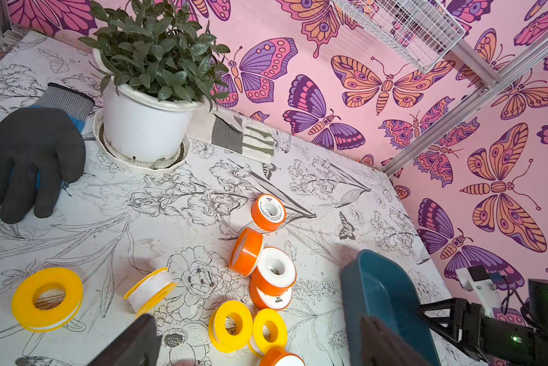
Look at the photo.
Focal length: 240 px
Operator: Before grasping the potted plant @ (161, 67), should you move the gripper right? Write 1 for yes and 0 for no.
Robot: 0
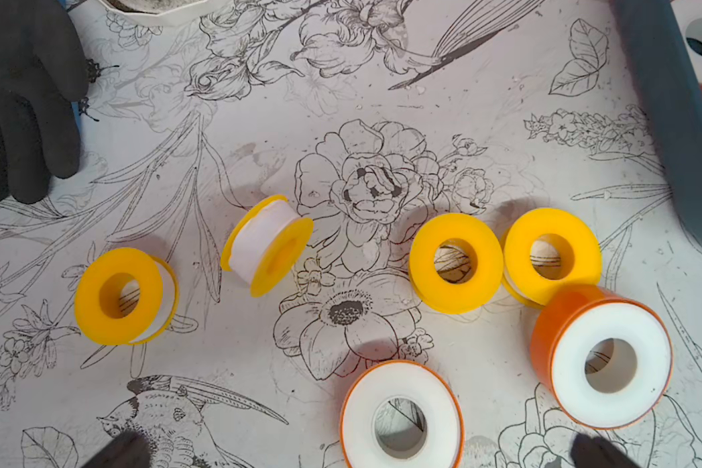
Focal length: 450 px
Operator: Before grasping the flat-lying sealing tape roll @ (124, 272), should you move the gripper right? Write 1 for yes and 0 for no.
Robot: 0
